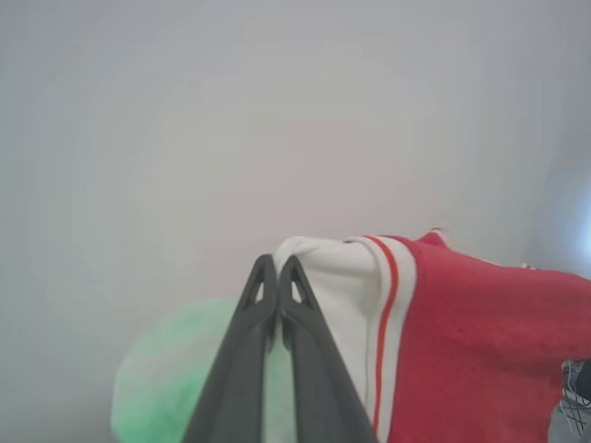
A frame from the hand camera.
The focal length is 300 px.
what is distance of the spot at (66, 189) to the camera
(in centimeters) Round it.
20 cm
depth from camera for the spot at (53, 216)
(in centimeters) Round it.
19 cm
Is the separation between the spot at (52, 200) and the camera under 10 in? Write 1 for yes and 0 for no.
1
